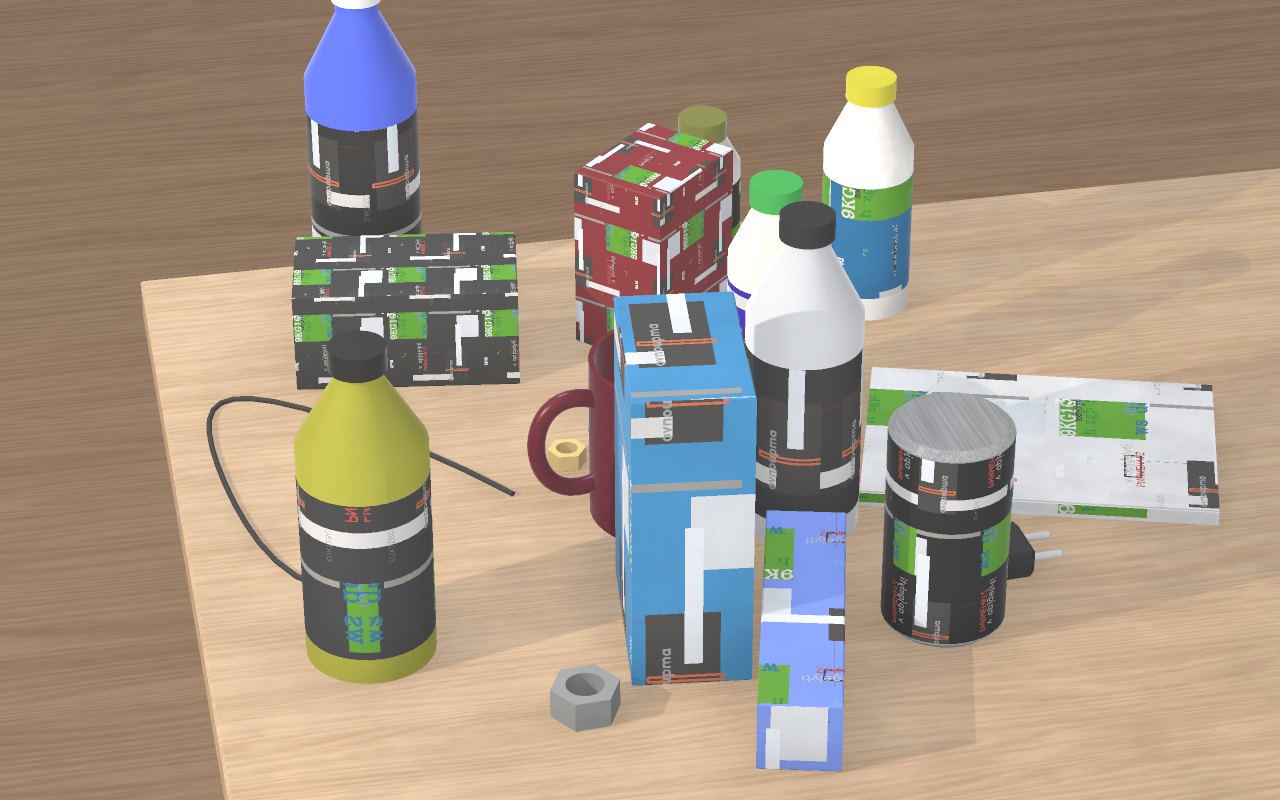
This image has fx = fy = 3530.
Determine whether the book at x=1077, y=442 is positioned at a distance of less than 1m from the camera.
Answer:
no
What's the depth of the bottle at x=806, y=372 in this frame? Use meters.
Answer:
1.88m
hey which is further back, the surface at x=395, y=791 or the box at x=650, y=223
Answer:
the box at x=650, y=223
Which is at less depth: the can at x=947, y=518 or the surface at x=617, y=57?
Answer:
the can at x=947, y=518
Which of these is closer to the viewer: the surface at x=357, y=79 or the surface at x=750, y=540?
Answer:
the surface at x=750, y=540
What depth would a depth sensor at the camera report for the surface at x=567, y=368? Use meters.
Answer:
2.10m
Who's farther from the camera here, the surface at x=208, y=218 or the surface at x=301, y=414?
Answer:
the surface at x=208, y=218
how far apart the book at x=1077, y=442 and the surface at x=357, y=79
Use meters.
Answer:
0.47m
